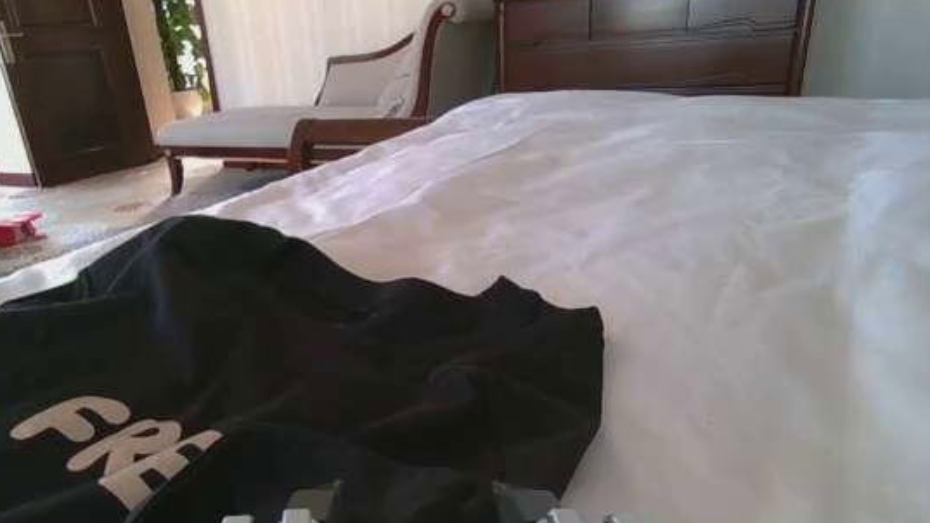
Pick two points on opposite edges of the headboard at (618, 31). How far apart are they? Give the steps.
True size ≈ 112.0 cm
Edge pixels: (499, 37), (809, 24)
Size in the image = √((809 − 499)² + (37 − 24)²) = 310 px
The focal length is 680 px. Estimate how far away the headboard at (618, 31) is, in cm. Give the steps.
Distance = focal length × true size ÷ size in the image = 680 × 112.0 ÷ 310 = 245.7 cm
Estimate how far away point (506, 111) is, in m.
1.21
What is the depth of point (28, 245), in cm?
314.2
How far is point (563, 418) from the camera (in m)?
0.32
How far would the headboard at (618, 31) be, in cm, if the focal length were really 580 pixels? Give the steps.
Distance = focal length × true size ÷ size in the image = 580 × 112.0 ÷ 310 = 209.5 cm
